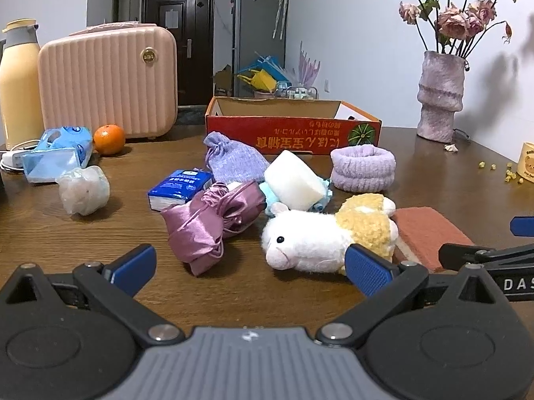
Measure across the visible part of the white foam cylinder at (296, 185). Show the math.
True size ≈ 5.6 cm
Edges: (273, 161), (313, 203)
Size in the image = √((313 − 273)² + (203 − 161)²) = 58 px
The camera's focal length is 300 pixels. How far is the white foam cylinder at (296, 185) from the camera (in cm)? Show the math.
Distance from the camera = focal length × true size ÷ size in the image = 300 × 5.6 ÷ 58 = 29.0 cm
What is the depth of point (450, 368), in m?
0.04
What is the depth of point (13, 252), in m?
0.24
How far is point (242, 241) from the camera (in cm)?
29.7
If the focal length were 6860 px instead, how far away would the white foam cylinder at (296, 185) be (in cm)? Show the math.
Distance from the camera = focal length × true size ÷ size in the image = 6860 × 5.6 ÷ 58 = 662.3 cm
